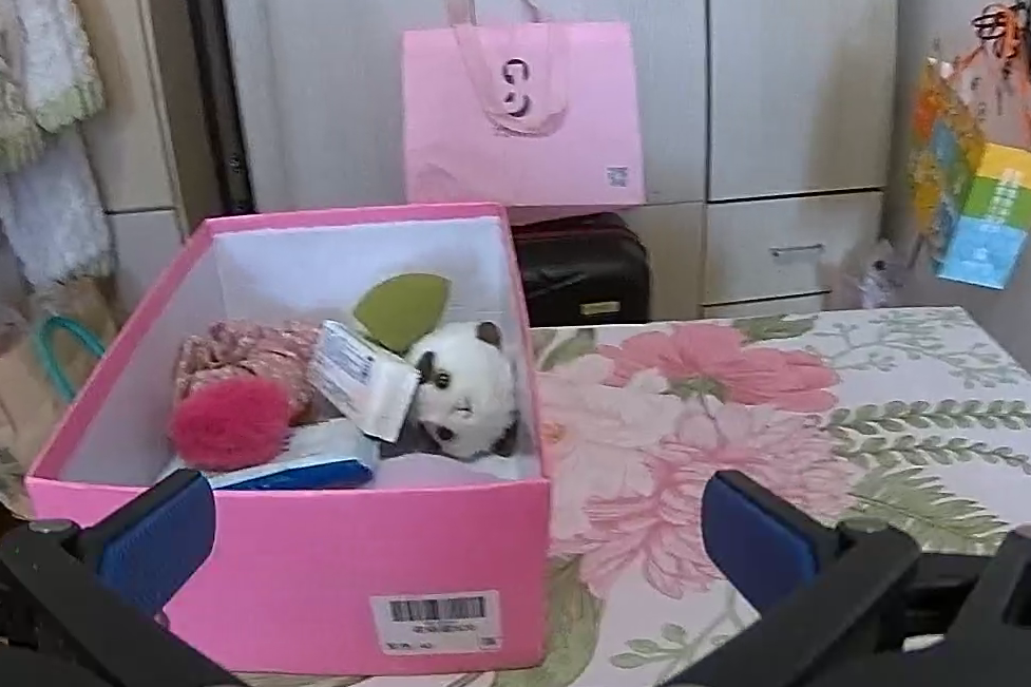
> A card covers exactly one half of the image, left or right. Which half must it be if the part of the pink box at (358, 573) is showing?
right
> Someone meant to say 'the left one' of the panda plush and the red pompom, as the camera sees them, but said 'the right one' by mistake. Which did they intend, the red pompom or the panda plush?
the red pompom
